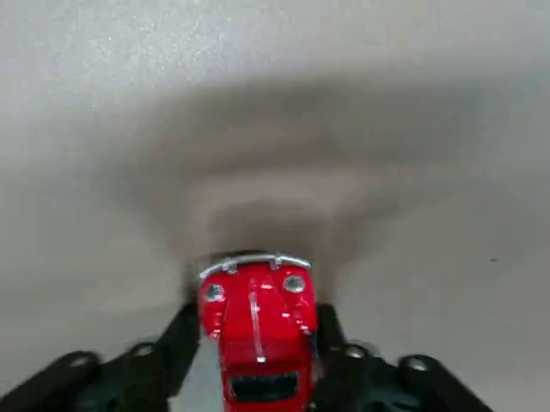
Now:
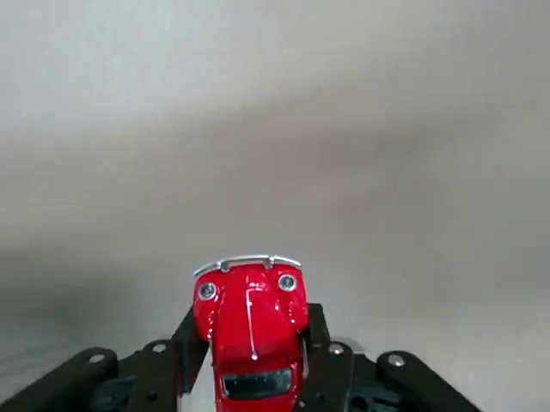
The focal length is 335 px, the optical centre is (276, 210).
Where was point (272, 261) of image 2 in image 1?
moved
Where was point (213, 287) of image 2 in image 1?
moved
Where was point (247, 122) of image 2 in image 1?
out of view
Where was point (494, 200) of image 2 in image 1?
out of view
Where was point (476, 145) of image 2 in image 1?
out of view
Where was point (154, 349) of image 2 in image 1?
on the gripper
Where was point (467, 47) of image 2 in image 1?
out of view
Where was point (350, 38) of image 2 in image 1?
out of view
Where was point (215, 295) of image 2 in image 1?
moved
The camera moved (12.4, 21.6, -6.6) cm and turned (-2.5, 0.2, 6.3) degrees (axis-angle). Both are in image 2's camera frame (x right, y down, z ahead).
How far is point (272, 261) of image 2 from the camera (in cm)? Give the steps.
Match in image 1: it moved, so can't triangulate
Depth ≈ 13.3 cm
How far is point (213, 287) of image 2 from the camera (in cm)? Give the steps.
Match in image 1: it moved, so can't triangulate
Depth ≈ 12.8 cm
